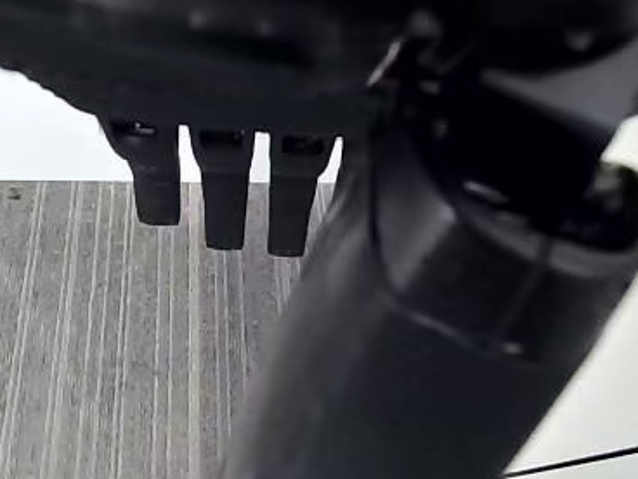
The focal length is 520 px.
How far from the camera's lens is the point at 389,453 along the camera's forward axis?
0.212ft

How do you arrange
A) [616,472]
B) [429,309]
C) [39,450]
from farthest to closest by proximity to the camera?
[39,450], [616,472], [429,309]

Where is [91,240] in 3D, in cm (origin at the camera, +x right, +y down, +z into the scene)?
(-31.1, 0.2, 69.1)

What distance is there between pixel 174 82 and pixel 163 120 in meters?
0.017

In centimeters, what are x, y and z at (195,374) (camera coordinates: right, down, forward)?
(-15.2, 16.3, 62.0)

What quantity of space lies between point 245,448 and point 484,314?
0.049 metres

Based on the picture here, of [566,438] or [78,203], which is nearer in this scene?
[566,438]

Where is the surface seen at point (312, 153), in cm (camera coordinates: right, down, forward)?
(-0.2, -1.6, 10.1)

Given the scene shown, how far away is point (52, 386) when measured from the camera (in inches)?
23.22

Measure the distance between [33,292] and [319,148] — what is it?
26.00 inches

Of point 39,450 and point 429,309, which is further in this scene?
point 39,450

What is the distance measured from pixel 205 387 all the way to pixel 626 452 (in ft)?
1.435

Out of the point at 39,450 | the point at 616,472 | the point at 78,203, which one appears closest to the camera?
the point at 616,472

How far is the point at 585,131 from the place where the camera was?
54 millimetres

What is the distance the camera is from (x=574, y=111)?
0.053 meters

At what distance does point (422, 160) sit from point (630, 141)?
30.2 centimetres

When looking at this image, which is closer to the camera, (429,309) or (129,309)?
(429,309)

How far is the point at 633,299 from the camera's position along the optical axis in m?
0.306

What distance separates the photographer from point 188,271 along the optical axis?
688 millimetres

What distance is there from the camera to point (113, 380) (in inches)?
23.71

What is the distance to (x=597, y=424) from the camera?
0.344 meters

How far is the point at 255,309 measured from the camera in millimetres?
674
